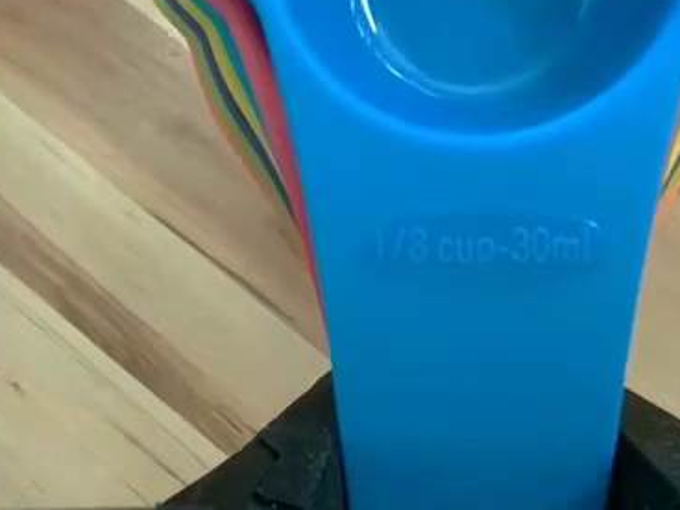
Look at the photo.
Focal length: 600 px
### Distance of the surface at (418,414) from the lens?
The depth of the surface at (418,414) is 73 mm.

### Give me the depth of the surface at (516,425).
The surface at (516,425) lies at roughly 71 mm from the camera.

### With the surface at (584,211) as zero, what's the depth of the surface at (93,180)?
In this image, the surface at (93,180) is behind the surface at (584,211) by roughly 118 mm.

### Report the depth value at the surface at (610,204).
Along the camera's viewing axis, the surface at (610,204) is 63 mm out.

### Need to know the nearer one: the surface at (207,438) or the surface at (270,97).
Of the surface at (207,438) and the surface at (270,97), the lower depth value goes to the surface at (270,97).

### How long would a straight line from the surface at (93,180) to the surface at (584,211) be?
The vector from the surface at (93,180) to the surface at (584,211) has a length of 154 mm.

